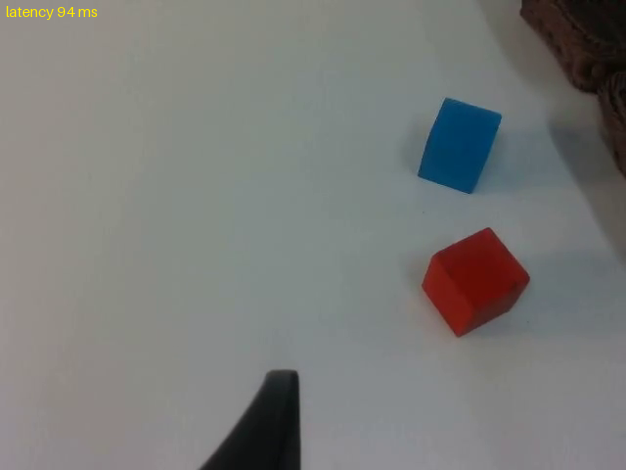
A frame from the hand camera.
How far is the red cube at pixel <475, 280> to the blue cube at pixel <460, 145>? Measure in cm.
12.3 cm
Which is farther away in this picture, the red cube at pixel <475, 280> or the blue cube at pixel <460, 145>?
the blue cube
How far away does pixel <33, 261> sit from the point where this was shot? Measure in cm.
46.9 cm
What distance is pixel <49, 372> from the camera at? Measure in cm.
42.2 cm
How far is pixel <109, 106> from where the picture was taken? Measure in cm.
55.7 cm
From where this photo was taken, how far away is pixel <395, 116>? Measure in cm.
55.7 cm
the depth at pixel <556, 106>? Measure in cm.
56.7 cm
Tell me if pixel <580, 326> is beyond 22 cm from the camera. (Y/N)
Y
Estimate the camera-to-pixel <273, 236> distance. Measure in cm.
48.6 cm
